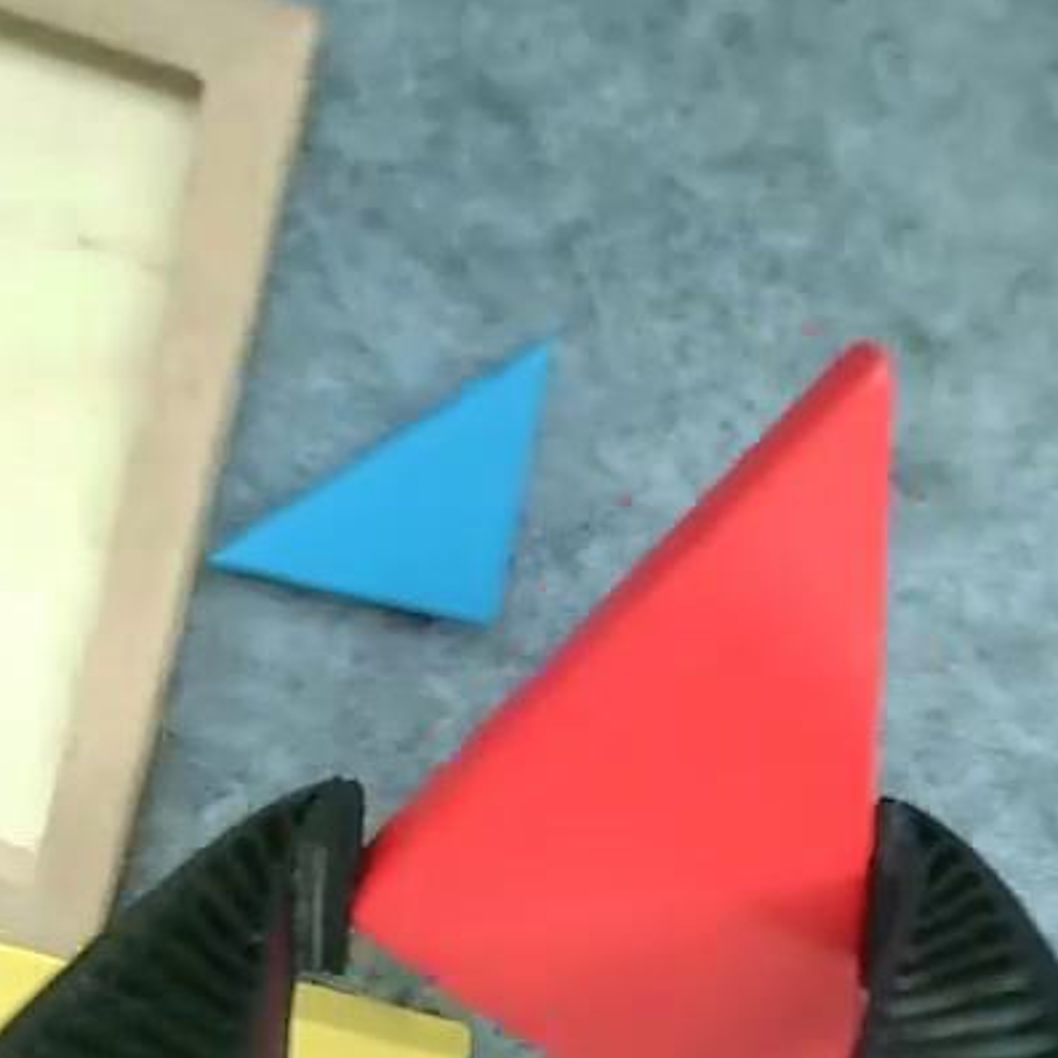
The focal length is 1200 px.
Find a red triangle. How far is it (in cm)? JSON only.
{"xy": [675, 806], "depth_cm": 11.3}
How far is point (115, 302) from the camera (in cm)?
13.9
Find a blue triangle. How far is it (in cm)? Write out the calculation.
Pixel: (411, 518)
Opposite edges: (374, 446), (488, 620)
Apparent span = sqrt((488 - 374)**2 + (620 - 446)**2) = 208 px
Real span ~ 2.5 cm
Distance = focal length * real span / apparent span = 1200 * 2.5 / 208 = 14.4 cm
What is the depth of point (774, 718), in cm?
11.1
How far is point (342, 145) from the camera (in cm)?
13.6
